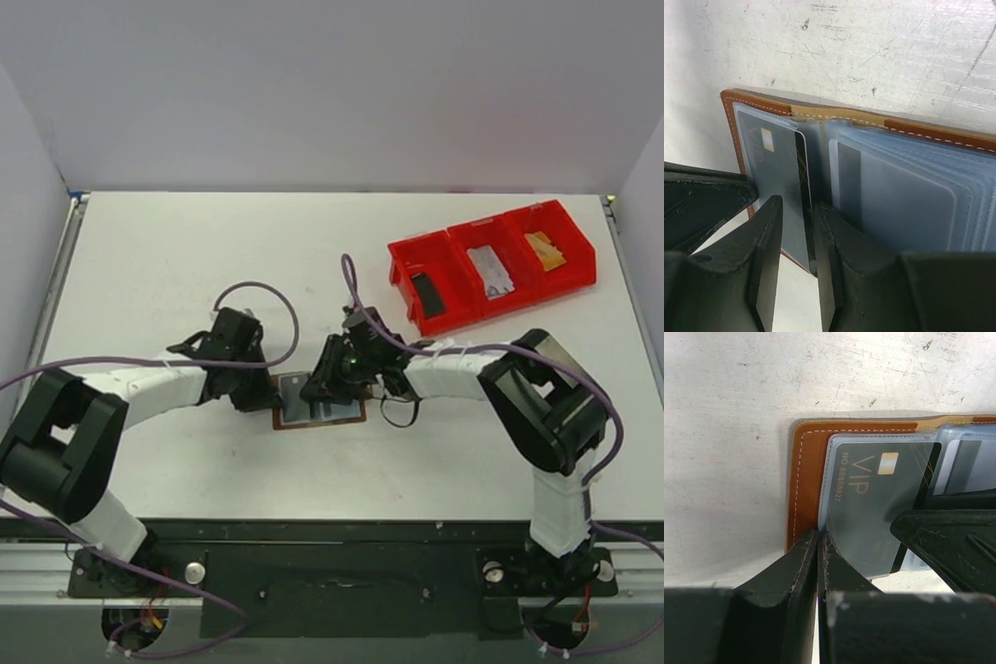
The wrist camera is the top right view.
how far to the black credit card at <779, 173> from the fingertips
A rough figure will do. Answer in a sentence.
Distance is 2 centimeters.

